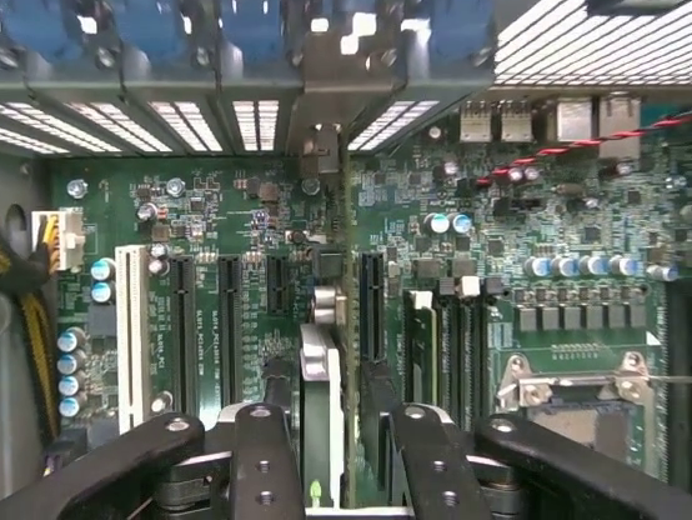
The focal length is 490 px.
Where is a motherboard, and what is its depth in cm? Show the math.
Position in the image: (501, 278)
Edges: (58, 325), (665, 302)
Span in the image = √((665 - 58)² + (325 - 302)²) = 607 px
Real span ≈ 27.6 cm
Depth = focal length · real span / span in the image = 490 · 27.6 / 607 = 22.3 cm
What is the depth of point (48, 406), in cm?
20.5
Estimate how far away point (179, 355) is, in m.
0.21
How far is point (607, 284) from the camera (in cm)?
22.6
